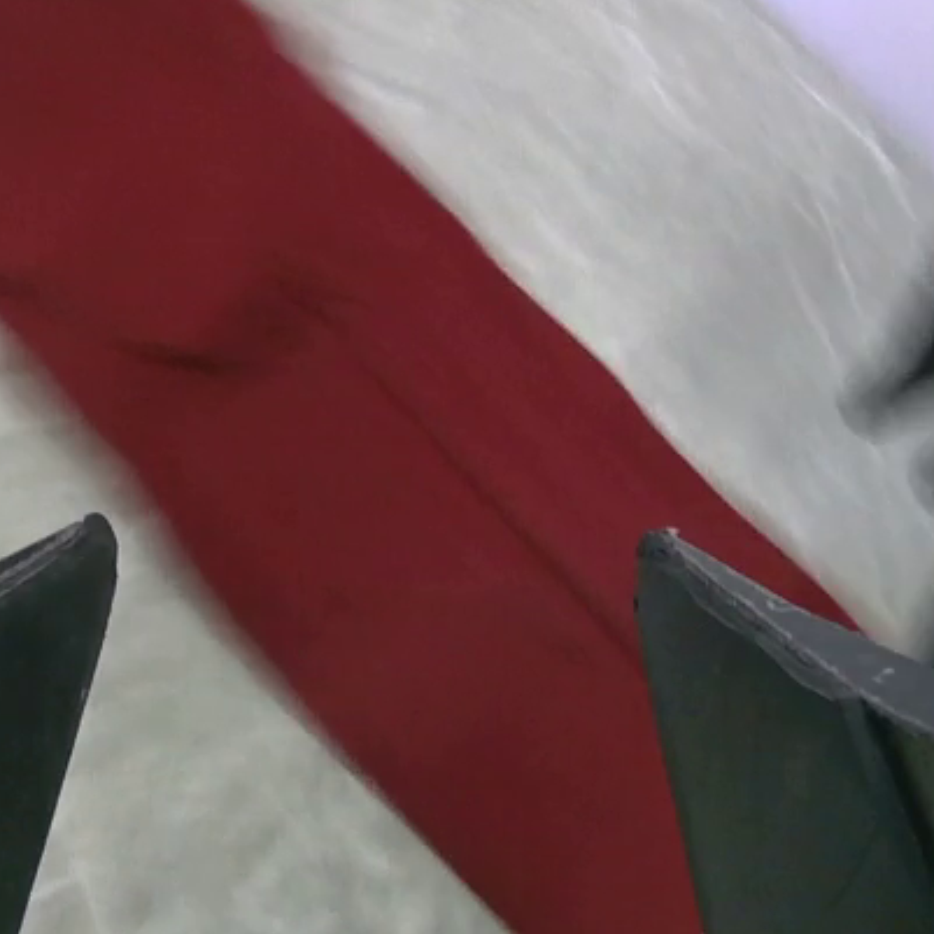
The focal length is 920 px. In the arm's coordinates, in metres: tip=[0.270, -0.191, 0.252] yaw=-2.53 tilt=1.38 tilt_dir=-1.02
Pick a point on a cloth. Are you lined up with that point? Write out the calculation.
Cloth: at (413, 487)
Where the gripper would land, going straight down: (210, 761)
Gap right in the image ≈ 0.079 m
Gap up in the image ≈ 0.125 m
Image right, in the arm's axes = (cos(yaw), sin(yaw)) = (cos(-2.53), sin(-2.53)) = (-0.819, -0.574)
Image up, in the arm's axes = (-sin(yaw), cos(yaw)) = (0.574, -0.819)
Move = gap right * image right + gap up * image up = 0.079 * (-0.819, -0.574) + 0.125 * (0.574, -0.819) = (0.007, -0.148) m
Goal = tip + move = (0.270, -0.191) + (0.007, -0.148) = (0.277, -0.339) m
Length of the move = sqrt(0.007^2 + (-0.148)^2) = 0.148 m
Lined up (within 0.02 m)? 0.148 >= 0.02, so no
